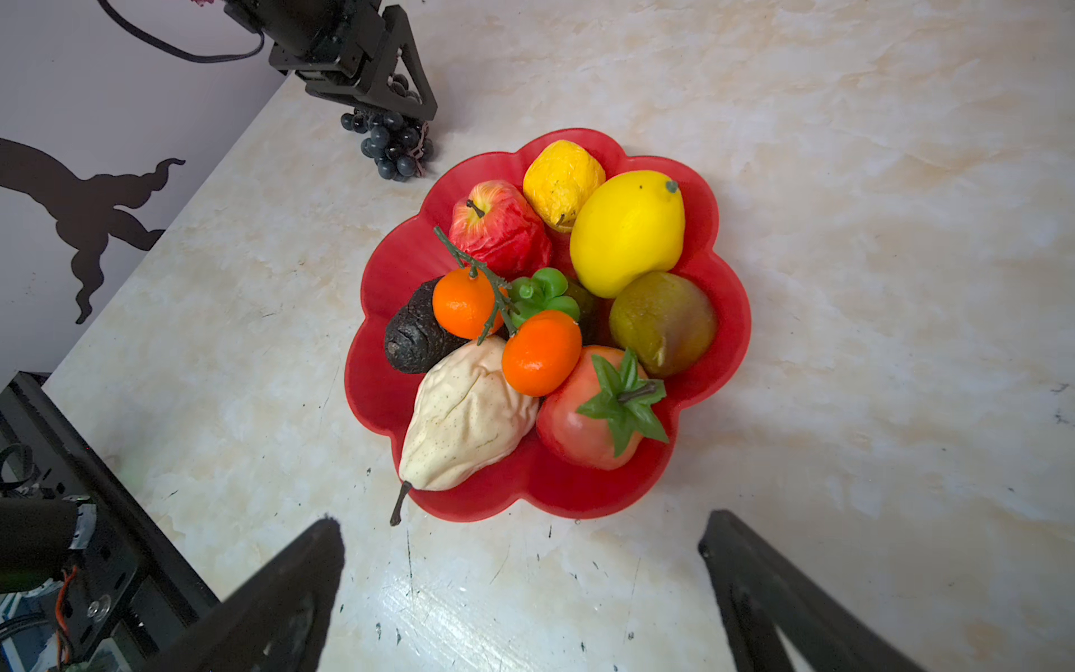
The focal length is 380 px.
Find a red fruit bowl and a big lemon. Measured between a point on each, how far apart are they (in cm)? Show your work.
Red fruit bowl: at (569, 491), depth ≈ 19.0 cm
Big lemon: at (629, 225), depth ≈ 20.3 cm
Gap in the image plane ≈ 13.2 cm
Depth gap = 20.3 − 19.0 = 1.3 cm
Total distance = √(gap in the image plane² + depth gap²) = √(13.2² + 1.3²) = 13.3 cm
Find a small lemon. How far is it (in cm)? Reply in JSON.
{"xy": [565, 173], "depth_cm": 24.8}
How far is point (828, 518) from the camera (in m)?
0.190
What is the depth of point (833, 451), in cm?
20.0
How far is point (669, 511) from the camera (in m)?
0.211
